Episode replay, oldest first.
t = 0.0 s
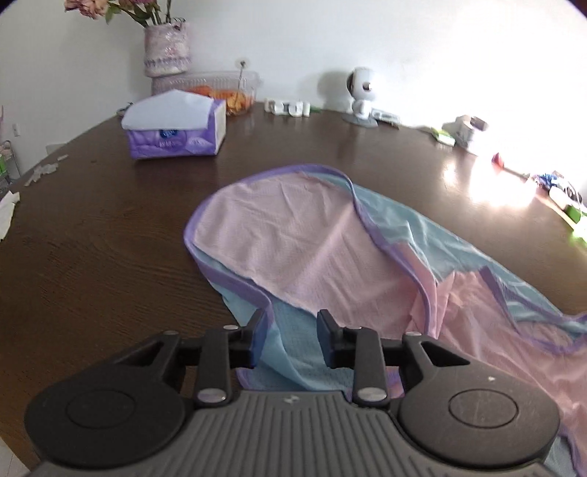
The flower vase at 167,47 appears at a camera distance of 477 mm.
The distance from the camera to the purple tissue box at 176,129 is 314 mm.
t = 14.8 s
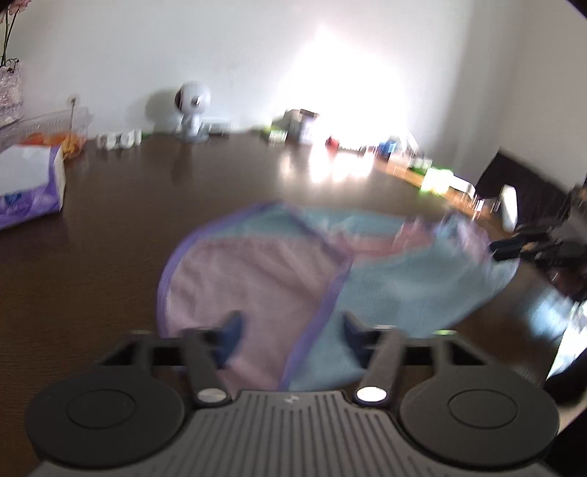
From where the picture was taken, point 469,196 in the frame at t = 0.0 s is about 362 mm away.
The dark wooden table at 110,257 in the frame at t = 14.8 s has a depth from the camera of 228 mm.
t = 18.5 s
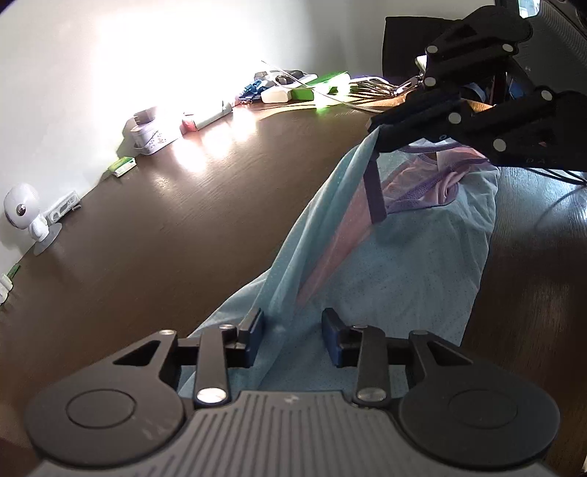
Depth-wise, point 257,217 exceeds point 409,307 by 104 mm.
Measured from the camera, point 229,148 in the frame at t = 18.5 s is 403 mm away.
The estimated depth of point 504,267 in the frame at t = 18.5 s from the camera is 166 mm.
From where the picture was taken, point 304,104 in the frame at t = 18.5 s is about 491 mm away.
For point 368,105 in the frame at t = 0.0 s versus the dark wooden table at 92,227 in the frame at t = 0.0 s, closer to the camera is the dark wooden table at 92,227 in the frame at t = 0.0 s.
